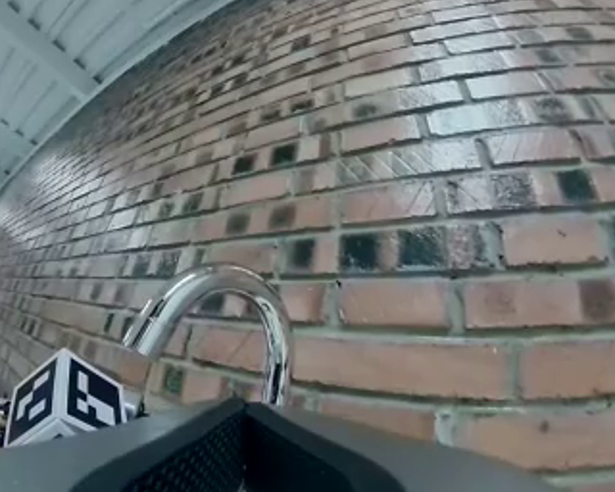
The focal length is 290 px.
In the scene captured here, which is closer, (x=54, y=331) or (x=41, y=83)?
(x=54, y=331)

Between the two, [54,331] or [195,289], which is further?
[54,331]

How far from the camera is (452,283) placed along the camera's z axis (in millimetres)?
285

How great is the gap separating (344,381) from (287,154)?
1.120 feet

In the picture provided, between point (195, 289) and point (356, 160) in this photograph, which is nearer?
point (195, 289)

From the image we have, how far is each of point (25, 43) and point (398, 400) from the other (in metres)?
2.913

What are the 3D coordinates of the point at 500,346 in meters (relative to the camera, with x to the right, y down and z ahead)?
(0.180, 0.089, 0.243)

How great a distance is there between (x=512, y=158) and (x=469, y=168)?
0.175 ft

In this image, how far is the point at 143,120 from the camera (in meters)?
0.821

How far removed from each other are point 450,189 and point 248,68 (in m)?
0.591

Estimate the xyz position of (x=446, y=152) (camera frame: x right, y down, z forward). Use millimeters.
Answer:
(177, -116, 352)

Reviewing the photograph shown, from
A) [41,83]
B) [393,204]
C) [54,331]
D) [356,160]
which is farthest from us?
[41,83]

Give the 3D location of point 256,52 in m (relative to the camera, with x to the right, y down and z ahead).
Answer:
(-0.117, -0.518, 0.691)

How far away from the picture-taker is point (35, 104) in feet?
6.423

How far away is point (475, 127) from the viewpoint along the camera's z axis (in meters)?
0.353

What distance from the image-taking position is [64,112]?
210.7 cm

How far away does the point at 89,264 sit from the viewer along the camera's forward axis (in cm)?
56.6

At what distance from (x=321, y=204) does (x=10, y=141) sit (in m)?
4.239

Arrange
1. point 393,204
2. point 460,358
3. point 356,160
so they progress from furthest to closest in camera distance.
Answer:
point 356,160
point 393,204
point 460,358

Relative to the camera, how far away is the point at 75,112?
1640 millimetres

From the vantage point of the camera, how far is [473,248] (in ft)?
0.959

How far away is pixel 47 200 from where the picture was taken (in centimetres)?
97.4
